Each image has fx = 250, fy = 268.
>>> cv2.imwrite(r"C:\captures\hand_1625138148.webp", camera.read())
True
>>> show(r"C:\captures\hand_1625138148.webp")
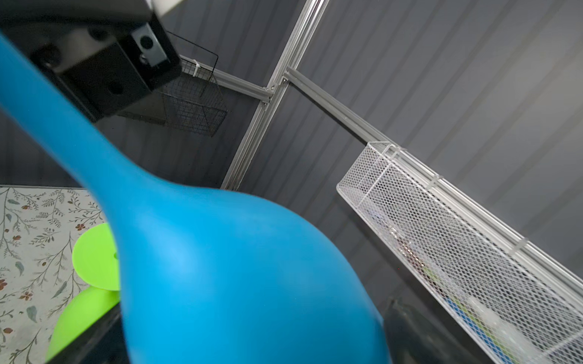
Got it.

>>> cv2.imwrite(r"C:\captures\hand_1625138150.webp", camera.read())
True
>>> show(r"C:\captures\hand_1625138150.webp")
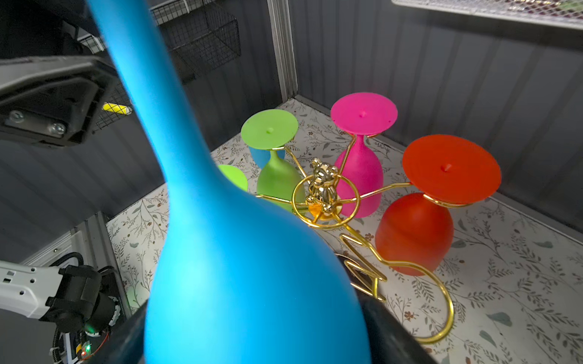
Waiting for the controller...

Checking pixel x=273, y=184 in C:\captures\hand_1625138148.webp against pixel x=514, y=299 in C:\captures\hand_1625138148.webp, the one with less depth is pixel x=514, y=299 in C:\captures\hand_1625138148.webp.
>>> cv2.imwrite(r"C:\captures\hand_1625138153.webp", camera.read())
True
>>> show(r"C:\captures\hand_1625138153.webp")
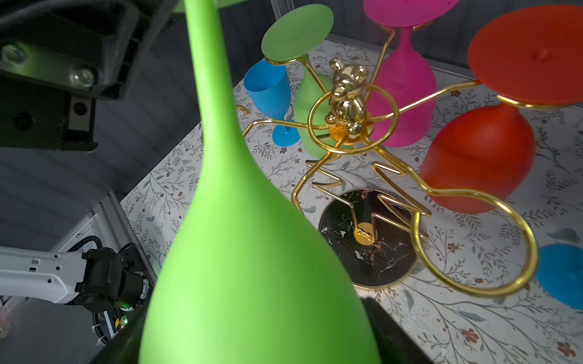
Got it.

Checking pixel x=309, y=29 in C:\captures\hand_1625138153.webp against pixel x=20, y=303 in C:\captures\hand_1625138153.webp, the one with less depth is pixel x=309, y=29 in C:\captures\hand_1625138153.webp.
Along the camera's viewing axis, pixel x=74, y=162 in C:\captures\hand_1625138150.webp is 57.7 cm out.
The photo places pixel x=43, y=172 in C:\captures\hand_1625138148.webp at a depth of 57.9 cm.
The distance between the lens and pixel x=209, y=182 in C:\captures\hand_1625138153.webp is 6.7 cm.
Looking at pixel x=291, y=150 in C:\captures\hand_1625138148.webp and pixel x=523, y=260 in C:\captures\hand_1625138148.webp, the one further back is pixel x=291, y=150 in C:\captures\hand_1625138148.webp.
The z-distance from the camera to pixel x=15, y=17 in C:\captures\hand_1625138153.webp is 5.5 cm.
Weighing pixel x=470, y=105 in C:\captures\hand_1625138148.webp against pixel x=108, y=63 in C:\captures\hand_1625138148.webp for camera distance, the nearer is pixel x=108, y=63 in C:\captures\hand_1625138148.webp.
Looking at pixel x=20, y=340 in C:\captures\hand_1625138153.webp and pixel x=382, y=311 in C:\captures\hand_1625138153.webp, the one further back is pixel x=20, y=340 in C:\captures\hand_1625138153.webp.
